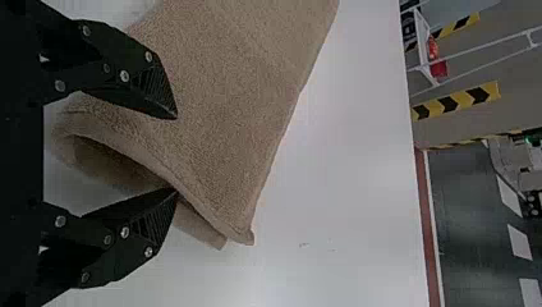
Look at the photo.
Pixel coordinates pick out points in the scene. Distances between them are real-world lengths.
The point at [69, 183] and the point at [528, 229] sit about 876.9 cm from each other.
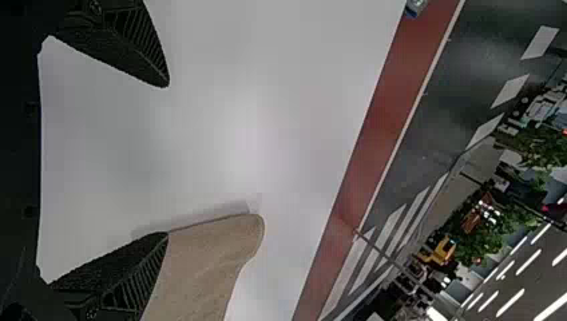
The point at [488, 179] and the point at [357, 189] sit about 780.8 cm from each other.
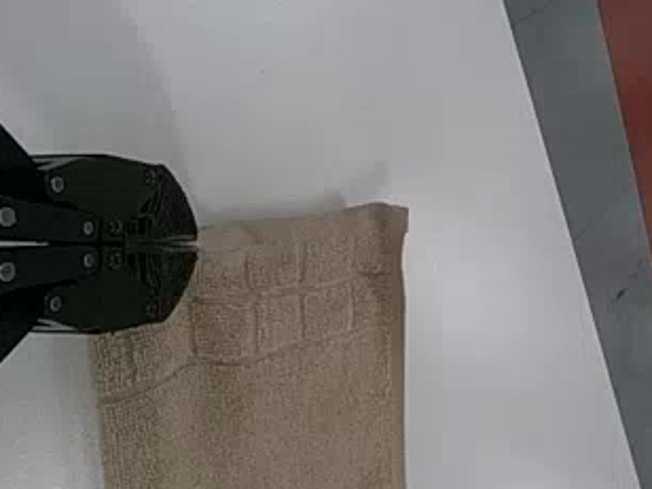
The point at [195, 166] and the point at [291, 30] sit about 8.5 cm from each other.
